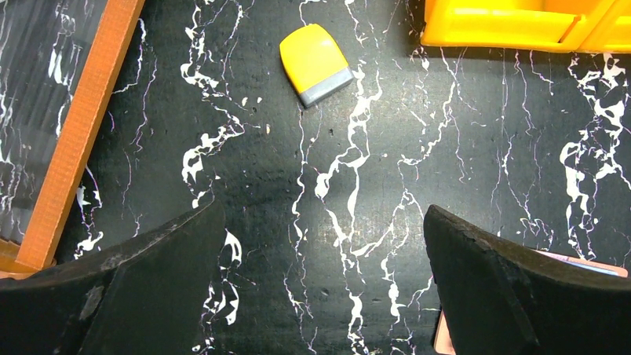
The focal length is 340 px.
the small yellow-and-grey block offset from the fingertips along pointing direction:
13.9 cm
